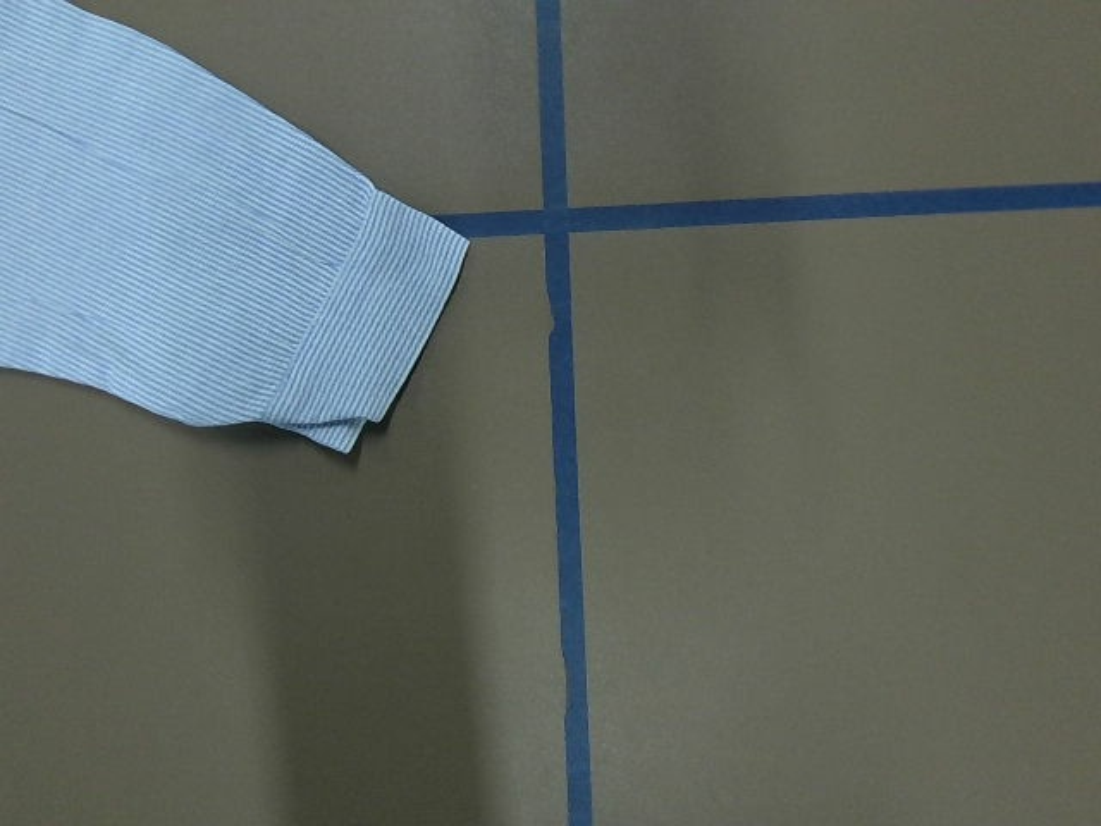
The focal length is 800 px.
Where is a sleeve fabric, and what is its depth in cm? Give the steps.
Position in the image: (203, 267)
Opposite edges: (119, 397), (246, 97)
Size in the image = sqrt((246 - 119)^2 + (397 - 97)^2) = 326 px
True size ≈ 13.4 cm
Distance = focal length * true size / size in the image = 800 * 13.4 / 326 = 32.9 cm
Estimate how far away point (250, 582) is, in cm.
33.1
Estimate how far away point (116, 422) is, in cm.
33.2
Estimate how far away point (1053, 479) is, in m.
0.325
